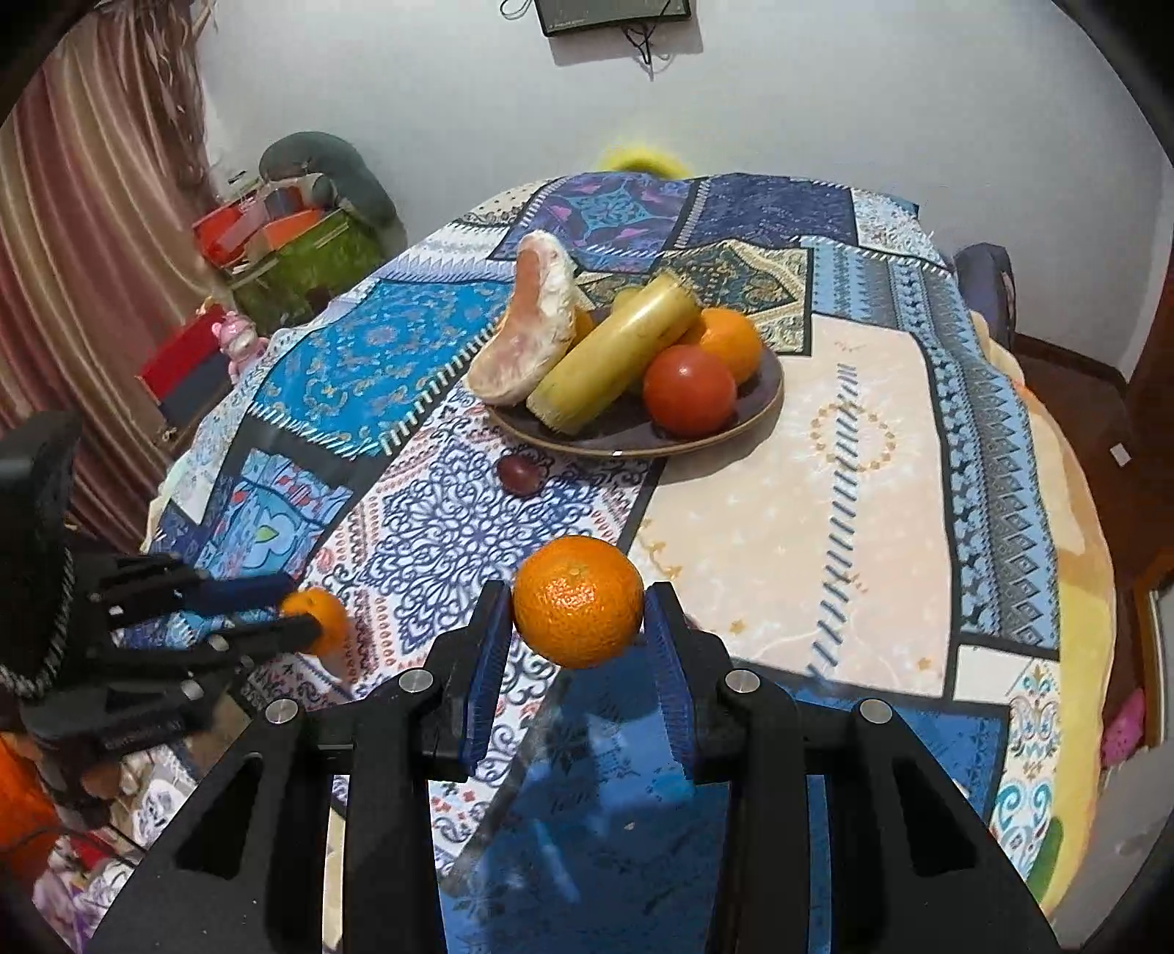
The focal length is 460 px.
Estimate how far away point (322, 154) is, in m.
1.054
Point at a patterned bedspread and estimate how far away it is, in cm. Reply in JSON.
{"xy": [902, 541], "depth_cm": 18.4}
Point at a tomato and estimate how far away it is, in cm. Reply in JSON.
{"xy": [690, 392], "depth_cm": 21.9}
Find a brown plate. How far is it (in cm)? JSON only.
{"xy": [621, 432], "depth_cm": 25.5}
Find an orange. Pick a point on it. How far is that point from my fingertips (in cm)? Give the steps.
Where the fingertips would meet: pixel (576, 611), depth ≈ 12.9 cm
Orange: pixel (577, 591), depth ≈ 11.0 cm
Forward = object depth − fingertip depth = 11.0 − 12.9 = -1.9 cm
Right of the fingertips ≈ 0.0 cm
Down from the fingertips ≈ -1.1 cm
Straight-line distance = √(forward² + right² + down²) = √((-1.9)² + 0.0² + (-1.1)²) = 2.2 cm
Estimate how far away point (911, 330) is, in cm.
29.7
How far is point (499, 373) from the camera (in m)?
0.256
